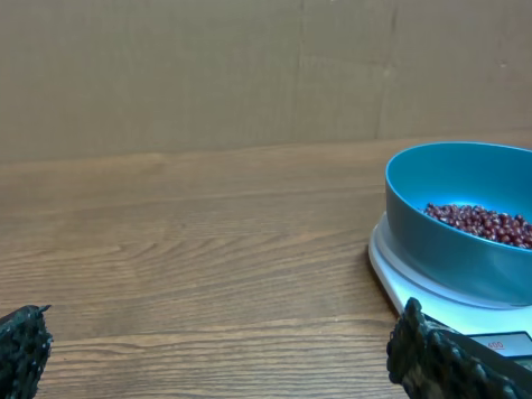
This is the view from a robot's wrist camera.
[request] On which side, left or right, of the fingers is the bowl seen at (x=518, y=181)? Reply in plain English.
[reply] The bowl seen at (x=518, y=181) lies to the gripper's right.
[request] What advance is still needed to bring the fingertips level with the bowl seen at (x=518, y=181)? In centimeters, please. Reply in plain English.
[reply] Looking down the gripper's axis, the fingertips are behind the bowl seen at (x=518, y=181) by 23.0 cm.
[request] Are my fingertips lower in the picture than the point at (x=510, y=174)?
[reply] Yes.
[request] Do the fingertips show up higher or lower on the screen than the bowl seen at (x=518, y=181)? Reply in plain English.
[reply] In the image, the fingertips appear lower than the bowl seen at (x=518, y=181).
